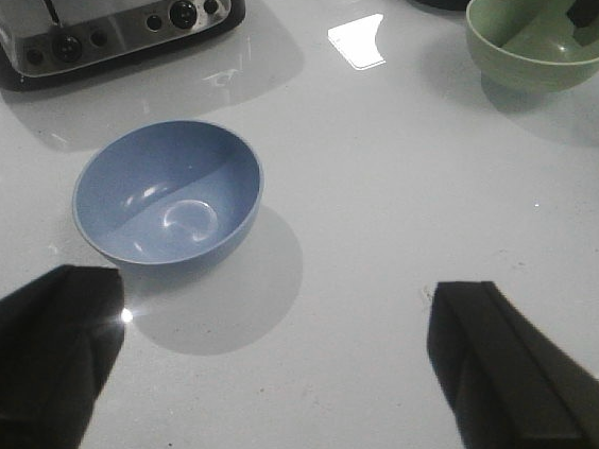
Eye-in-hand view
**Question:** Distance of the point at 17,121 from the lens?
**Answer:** The distance from the camera to the point at 17,121 is 49.4 centimetres.

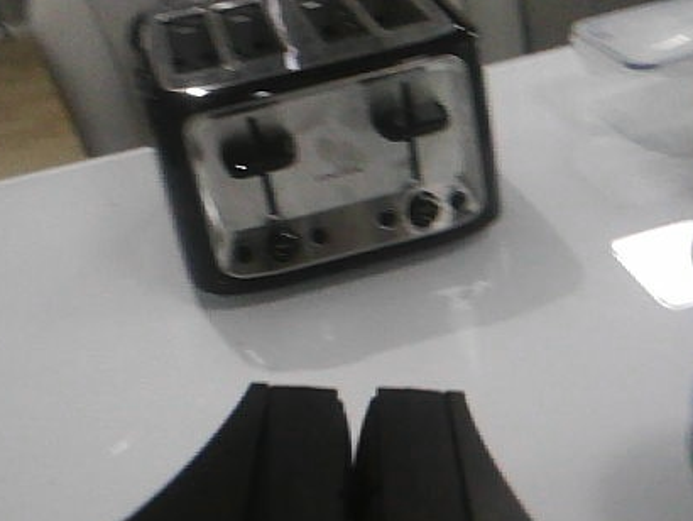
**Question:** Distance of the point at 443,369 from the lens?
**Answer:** The distance from the camera to the point at 443,369 is 57.0 centimetres.

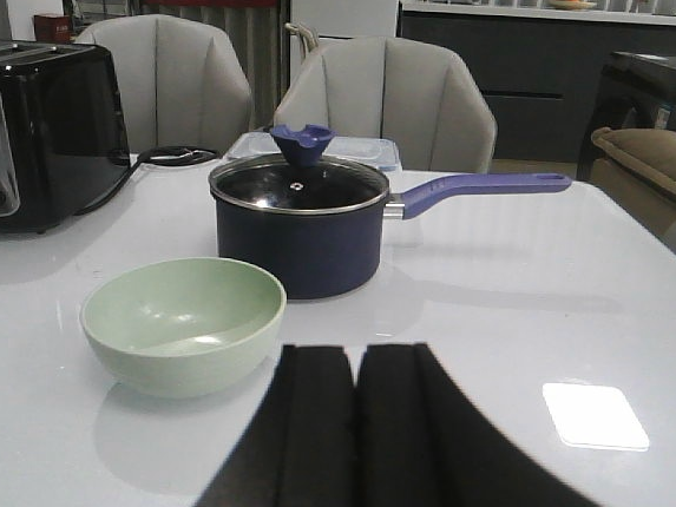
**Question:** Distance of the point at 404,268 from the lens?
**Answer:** The distance from the camera to the point at 404,268 is 60.1 centimetres.

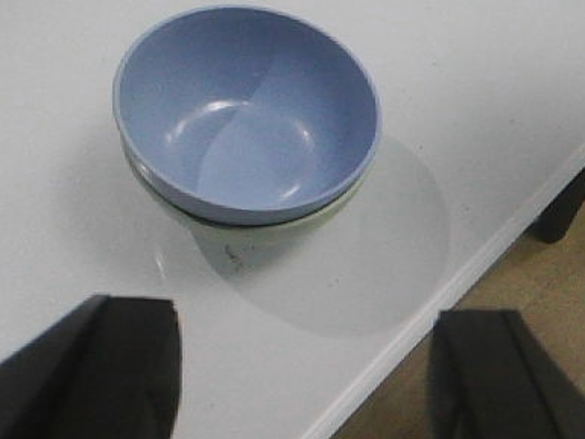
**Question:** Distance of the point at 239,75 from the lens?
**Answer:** The distance from the camera to the point at 239,75 is 42.7 centimetres.

